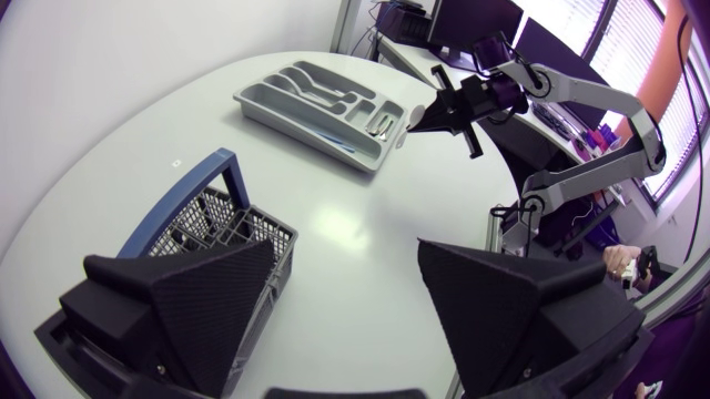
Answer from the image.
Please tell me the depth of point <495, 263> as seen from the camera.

5.8 cm

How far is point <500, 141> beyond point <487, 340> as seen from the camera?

204.6 cm

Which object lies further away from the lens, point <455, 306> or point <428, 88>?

Point <428, 88>

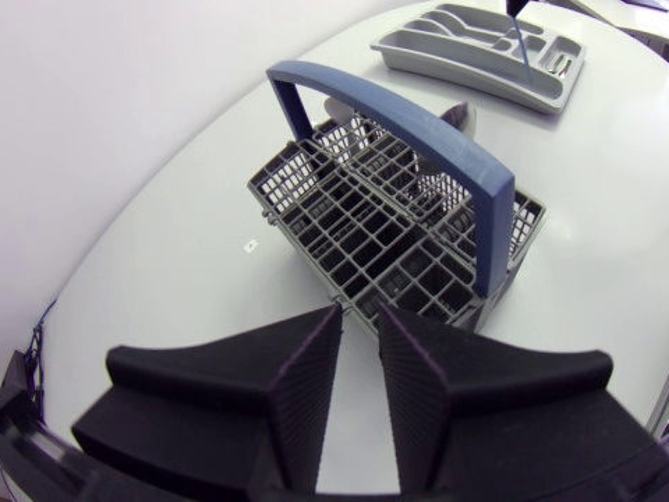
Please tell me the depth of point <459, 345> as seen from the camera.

6.1 cm

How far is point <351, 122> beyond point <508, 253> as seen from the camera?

14.3 cm

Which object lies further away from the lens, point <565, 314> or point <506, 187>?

Point <565, 314>

